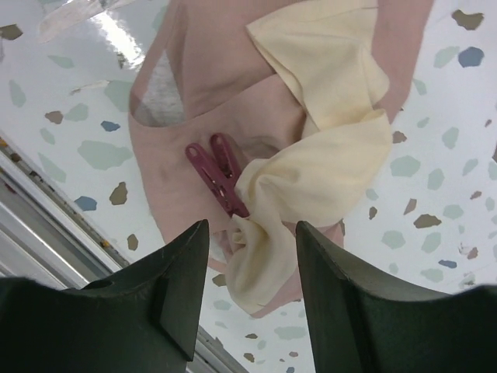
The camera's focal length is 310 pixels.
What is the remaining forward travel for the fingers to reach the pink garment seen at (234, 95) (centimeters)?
7.9 cm in the pointing direction.
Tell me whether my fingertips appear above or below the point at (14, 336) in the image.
The fingertips appear above the point at (14, 336) in the image.
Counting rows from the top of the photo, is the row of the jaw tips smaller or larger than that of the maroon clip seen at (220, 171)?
The row number is larger for the jaw tips.
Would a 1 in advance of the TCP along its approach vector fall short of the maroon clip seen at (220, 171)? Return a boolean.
True
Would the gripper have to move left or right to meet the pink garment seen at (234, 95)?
Hmm, left.
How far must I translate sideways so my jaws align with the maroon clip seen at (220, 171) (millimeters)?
For the maroon clip seen at (220, 171): 19 mm left.
